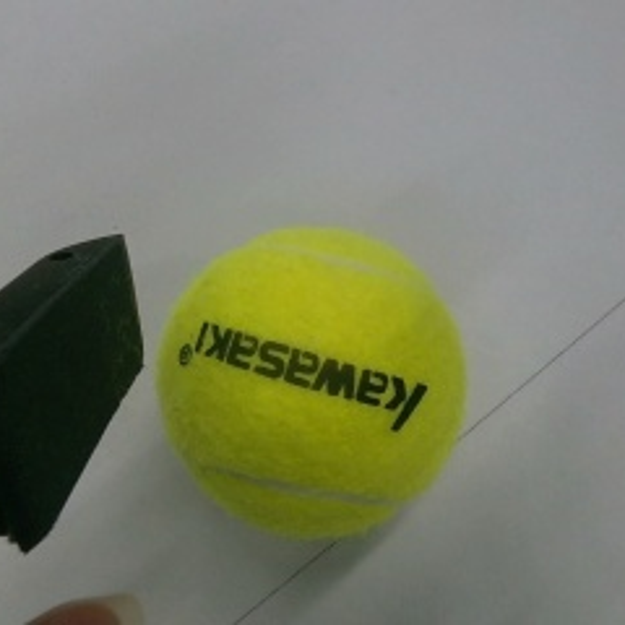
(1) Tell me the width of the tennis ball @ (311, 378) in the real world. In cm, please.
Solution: roughly 5.9 cm
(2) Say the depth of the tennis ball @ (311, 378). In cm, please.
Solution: Its depth is about 9.6 cm.
